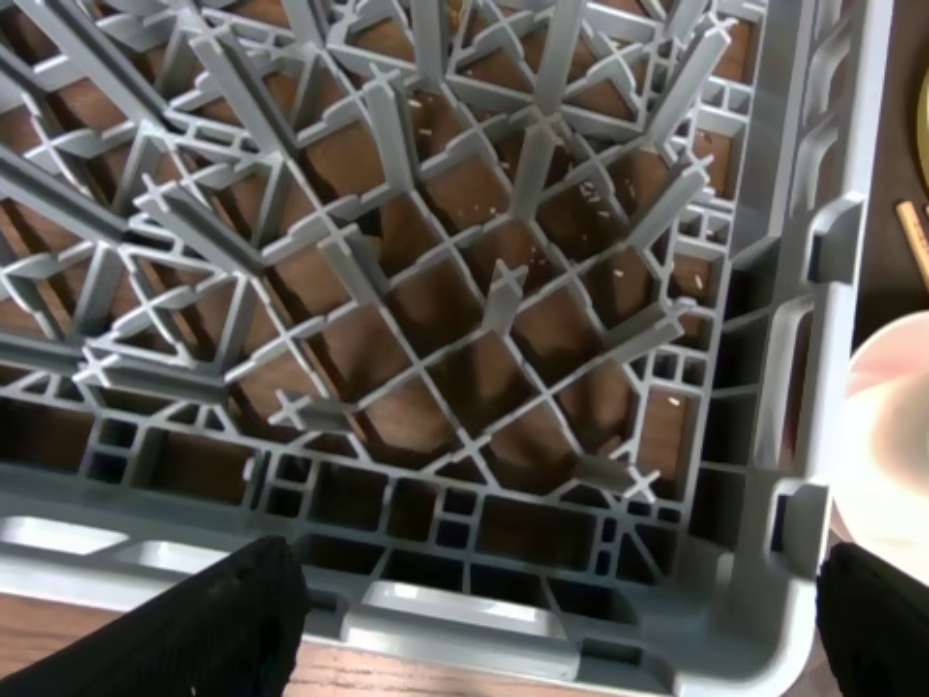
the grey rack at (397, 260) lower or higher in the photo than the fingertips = higher
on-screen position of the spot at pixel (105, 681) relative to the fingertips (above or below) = below
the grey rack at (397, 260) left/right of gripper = left
